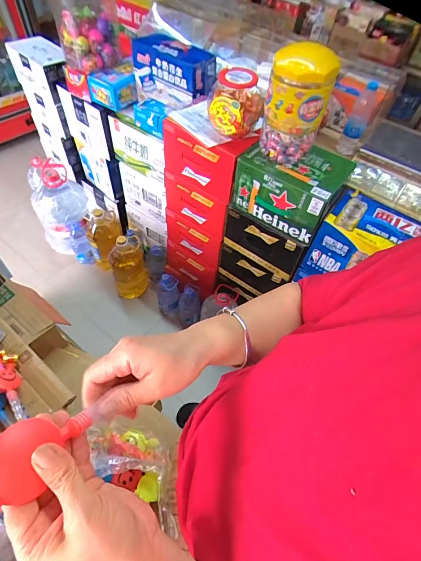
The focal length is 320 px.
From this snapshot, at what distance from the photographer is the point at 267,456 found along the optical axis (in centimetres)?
25.8

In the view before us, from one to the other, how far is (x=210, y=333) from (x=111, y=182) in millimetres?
1376

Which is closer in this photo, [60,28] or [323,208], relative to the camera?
[323,208]

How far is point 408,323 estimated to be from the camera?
0.225 meters

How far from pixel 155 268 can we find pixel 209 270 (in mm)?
354

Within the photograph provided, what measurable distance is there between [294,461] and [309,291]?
21.3 cm

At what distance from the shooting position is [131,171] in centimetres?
136.3

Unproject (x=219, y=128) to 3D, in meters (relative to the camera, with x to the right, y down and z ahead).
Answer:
(0.025, -0.430, 0.901)

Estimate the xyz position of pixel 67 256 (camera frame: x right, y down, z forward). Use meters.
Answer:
(-0.793, -0.130, 1.766)

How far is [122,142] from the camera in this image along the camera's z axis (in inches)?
50.83

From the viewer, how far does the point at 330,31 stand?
68.76 inches

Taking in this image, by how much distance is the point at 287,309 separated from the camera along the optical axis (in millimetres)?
392

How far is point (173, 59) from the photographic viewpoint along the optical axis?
3.562 feet

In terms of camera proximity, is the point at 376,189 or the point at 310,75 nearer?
the point at 310,75

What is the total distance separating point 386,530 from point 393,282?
16.8 centimetres

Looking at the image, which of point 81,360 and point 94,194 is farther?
point 94,194

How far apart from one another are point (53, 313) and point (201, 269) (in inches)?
25.92

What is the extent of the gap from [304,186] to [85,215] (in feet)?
3.985

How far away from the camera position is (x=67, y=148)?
1534 mm

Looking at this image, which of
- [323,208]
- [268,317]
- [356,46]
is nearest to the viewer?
[268,317]

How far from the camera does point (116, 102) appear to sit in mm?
1221

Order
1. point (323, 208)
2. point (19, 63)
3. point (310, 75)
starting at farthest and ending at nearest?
point (19, 63) > point (323, 208) > point (310, 75)

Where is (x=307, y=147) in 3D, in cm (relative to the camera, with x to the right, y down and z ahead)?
(26.5, -36.3, 87.1)
